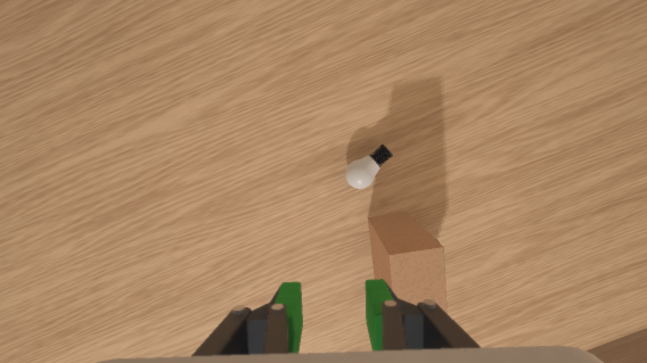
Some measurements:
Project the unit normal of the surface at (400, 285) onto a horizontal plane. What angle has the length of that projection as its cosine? 90°.
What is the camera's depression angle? 79°.
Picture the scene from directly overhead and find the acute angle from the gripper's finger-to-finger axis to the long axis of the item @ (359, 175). 40°.
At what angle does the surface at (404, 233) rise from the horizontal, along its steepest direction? 90°.
